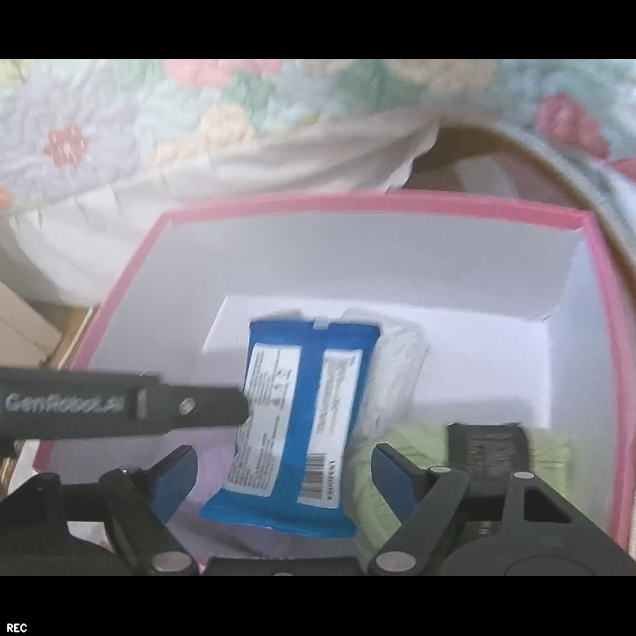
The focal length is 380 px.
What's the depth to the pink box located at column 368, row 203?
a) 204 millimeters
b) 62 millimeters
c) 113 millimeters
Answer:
a
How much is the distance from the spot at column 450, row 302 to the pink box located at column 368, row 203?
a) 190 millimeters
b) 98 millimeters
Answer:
b
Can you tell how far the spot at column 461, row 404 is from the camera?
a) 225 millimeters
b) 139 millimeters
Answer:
a
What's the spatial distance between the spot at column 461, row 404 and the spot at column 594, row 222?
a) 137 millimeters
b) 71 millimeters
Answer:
a
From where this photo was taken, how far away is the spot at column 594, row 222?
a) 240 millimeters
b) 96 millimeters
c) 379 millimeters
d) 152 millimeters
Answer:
d
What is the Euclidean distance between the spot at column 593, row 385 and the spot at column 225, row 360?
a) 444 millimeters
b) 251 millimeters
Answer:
b
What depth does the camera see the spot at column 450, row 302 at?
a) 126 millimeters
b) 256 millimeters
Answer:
b
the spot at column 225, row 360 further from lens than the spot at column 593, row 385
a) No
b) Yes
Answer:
b
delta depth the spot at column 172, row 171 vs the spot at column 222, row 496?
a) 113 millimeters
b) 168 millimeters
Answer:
a
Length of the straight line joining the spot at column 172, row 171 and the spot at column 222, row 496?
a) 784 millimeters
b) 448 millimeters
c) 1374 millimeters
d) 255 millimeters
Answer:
d
